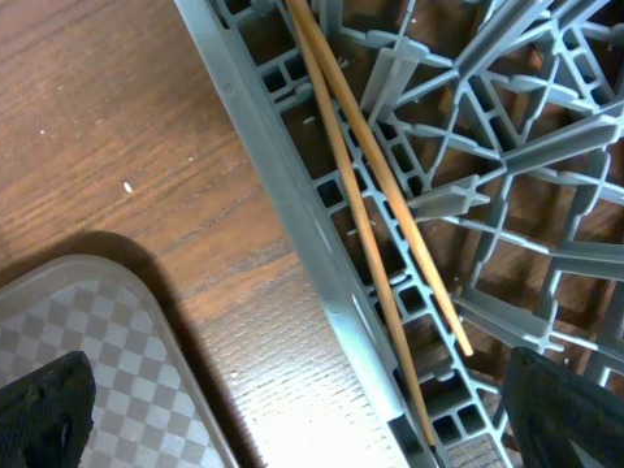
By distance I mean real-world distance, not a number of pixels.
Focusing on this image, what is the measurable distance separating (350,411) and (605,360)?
0.423 ft

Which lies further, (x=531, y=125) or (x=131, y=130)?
(x=131, y=130)

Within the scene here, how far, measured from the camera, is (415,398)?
0.203 m

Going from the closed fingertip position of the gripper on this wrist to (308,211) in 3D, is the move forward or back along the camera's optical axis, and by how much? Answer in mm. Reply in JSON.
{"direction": "forward", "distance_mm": 45}

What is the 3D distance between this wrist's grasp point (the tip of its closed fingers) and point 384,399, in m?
0.053

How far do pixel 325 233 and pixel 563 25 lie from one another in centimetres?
16.5

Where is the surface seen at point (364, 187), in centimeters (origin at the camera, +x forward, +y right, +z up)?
(21.9, 2.7, 2.4)

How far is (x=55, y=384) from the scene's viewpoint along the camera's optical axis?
0.078 meters

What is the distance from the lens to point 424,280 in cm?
21.6

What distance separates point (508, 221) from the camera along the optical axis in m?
0.234

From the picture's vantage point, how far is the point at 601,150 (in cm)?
20.7

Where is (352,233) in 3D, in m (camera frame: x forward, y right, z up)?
(0.230, 0.022, 0.000)

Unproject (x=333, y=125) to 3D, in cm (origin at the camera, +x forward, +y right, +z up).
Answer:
(20.8, 1.0, 5.3)

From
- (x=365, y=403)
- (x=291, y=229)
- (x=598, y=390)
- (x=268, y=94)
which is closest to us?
(x=598, y=390)

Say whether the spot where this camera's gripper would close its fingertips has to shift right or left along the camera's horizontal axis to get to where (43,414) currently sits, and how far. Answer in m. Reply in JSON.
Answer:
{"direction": "left", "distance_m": 0.044}

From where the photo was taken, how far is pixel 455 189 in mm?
145

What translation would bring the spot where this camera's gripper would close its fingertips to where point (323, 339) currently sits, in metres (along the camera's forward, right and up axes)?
(0.143, 0.011, -0.025)

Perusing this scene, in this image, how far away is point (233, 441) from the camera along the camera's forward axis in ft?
0.787

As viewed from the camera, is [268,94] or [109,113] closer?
[268,94]

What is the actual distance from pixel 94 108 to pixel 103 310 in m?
0.119

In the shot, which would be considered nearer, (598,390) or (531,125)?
(598,390)

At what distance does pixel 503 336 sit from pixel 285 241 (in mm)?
119

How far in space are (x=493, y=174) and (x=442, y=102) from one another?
50 millimetres

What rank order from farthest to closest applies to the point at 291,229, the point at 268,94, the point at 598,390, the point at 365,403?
1. the point at 365,403
2. the point at 268,94
3. the point at 291,229
4. the point at 598,390

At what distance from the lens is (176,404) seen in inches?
9.36

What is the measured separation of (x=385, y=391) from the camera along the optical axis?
0.444ft

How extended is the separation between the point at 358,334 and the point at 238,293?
118 mm
